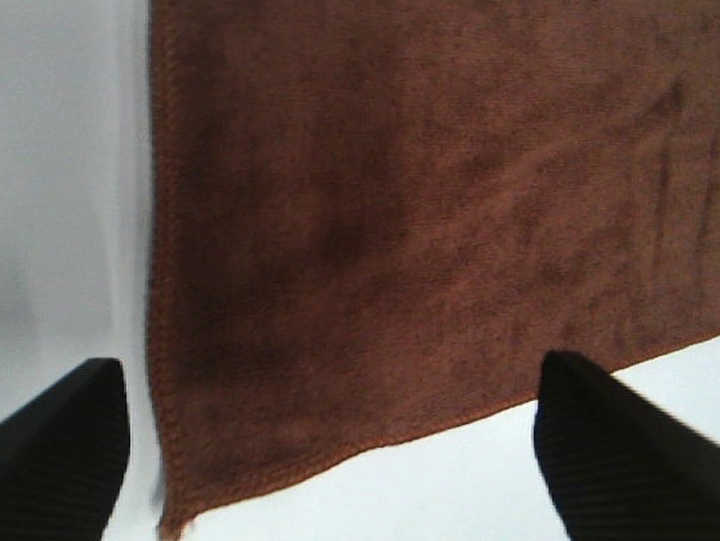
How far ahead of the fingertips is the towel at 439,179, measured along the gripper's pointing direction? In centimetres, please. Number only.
7.1
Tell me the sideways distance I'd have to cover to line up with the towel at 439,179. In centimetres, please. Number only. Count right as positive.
3.1
